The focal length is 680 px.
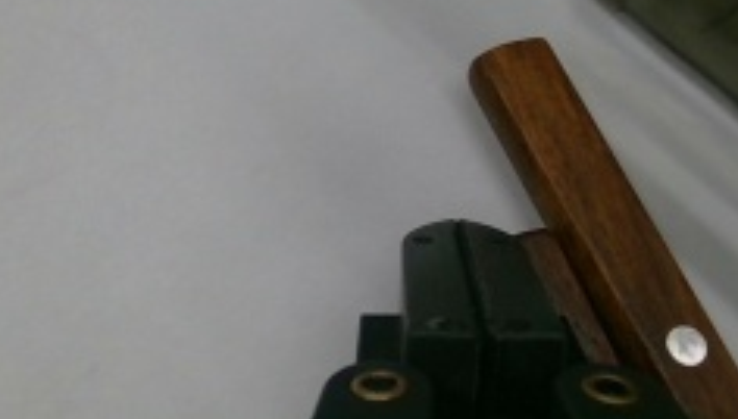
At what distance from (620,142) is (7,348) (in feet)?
0.36

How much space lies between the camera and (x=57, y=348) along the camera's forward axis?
0.11m

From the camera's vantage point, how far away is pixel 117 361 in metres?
0.11

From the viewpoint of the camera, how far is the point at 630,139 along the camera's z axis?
4.86 inches

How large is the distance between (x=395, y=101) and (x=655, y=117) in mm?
48

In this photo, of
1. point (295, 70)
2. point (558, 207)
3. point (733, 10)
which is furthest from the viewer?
point (295, 70)

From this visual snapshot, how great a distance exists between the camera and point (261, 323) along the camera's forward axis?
0.11 metres

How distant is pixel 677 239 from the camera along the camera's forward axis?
0.11 meters

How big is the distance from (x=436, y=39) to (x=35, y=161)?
3.11 inches

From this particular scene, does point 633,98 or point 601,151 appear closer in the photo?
point 601,151

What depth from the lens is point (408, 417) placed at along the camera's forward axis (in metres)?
0.06

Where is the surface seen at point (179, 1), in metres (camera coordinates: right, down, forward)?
(-0.039, -0.043, 0.142)

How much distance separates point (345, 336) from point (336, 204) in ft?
0.08

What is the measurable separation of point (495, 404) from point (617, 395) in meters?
0.01

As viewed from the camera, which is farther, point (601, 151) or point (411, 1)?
point (411, 1)

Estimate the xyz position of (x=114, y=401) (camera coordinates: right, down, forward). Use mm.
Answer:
(-40, 30, 106)

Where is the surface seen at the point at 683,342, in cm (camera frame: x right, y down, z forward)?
(3.9, 1.6, 8.2)

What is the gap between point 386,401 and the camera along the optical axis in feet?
0.21

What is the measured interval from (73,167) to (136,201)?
15mm

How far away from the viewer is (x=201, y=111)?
129 mm

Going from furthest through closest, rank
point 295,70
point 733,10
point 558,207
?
point 295,70 → point 733,10 → point 558,207

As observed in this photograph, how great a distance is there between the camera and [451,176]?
12.1 centimetres

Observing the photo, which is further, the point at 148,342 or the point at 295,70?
the point at 295,70
